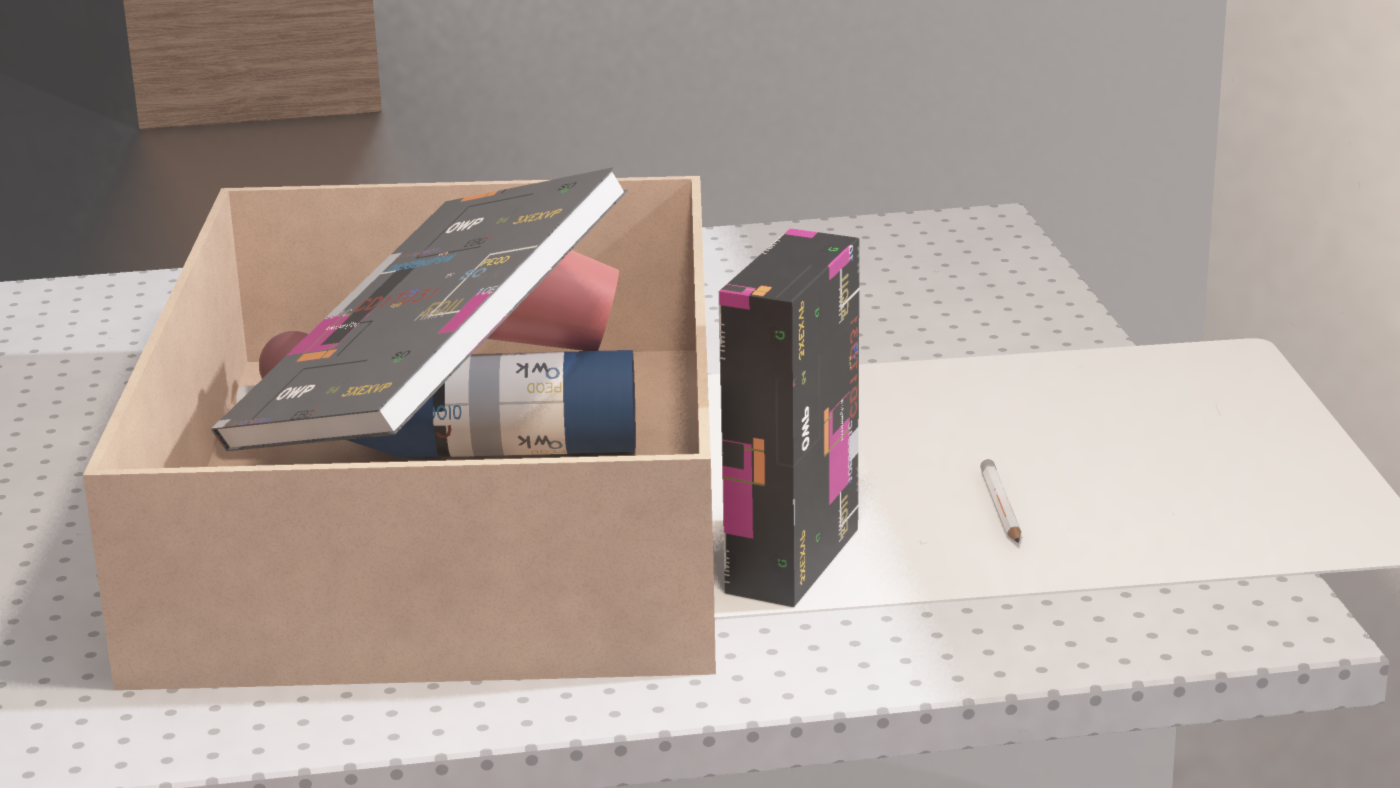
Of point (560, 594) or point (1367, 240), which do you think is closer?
point (560, 594)

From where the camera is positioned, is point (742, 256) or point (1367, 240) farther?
point (742, 256)

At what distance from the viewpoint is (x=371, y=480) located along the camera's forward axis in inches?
45.90

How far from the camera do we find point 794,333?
120.6cm

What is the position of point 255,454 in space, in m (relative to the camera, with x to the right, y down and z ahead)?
(-0.264, 0.036, 1.446)

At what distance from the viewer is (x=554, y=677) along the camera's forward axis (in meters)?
1.213

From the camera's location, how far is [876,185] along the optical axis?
3.597 m

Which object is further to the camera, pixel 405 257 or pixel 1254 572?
pixel 405 257

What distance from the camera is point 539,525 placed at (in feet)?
3.863

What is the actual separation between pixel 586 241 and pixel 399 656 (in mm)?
409

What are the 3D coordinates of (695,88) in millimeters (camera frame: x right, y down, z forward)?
(-7, -507, 4042)

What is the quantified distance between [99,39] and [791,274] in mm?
3402

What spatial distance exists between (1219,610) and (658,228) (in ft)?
1.502

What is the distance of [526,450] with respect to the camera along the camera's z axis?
55.85 inches

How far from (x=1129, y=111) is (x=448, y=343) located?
9.162 ft

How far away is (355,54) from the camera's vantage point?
3911mm

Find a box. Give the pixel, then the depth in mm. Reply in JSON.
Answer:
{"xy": [789, 414], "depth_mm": 1222}

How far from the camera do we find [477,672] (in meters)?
1.211
